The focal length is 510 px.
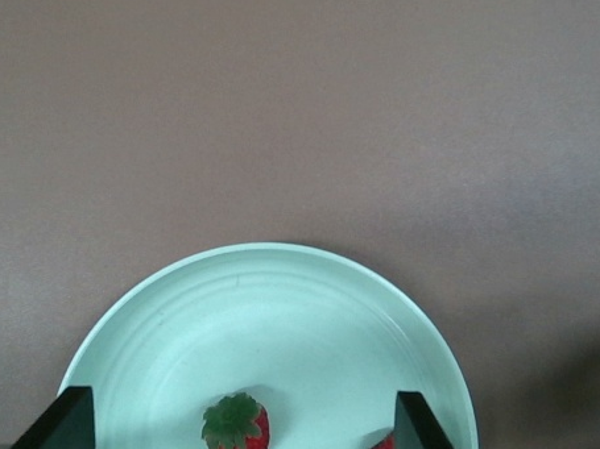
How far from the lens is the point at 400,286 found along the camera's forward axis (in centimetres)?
27.0

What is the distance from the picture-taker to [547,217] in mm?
280

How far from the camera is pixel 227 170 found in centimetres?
26.7

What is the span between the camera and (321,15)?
0.912 ft

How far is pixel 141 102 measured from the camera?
266 millimetres

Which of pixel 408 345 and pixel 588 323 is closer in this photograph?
pixel 408 345

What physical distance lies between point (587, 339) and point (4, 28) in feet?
1.15

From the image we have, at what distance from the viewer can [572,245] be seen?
28.0cm

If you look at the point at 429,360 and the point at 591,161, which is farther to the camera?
the point at 591,161

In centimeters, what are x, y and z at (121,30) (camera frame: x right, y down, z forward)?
(-9.5, -10.3, 26.8)

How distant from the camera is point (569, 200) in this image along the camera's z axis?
0.28 metres

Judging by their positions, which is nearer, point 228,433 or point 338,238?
point 228,433

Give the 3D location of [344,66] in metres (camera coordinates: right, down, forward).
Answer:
(0.024, -0.085, 0.277)

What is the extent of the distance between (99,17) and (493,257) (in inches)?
9.68

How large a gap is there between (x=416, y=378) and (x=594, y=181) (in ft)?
0.48

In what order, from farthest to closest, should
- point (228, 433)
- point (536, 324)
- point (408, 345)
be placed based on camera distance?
point (536, 324) > point (408, 345) > point (228, 433)

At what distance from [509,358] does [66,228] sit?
0.24m

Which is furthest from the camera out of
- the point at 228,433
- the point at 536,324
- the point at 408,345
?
the point at 536,324

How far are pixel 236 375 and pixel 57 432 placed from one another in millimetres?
139

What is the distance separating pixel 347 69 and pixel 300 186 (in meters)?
0.07

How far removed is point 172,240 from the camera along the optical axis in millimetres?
262

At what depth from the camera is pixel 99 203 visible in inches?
10.22

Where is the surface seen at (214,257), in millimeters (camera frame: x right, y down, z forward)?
(-40, 15, 237)
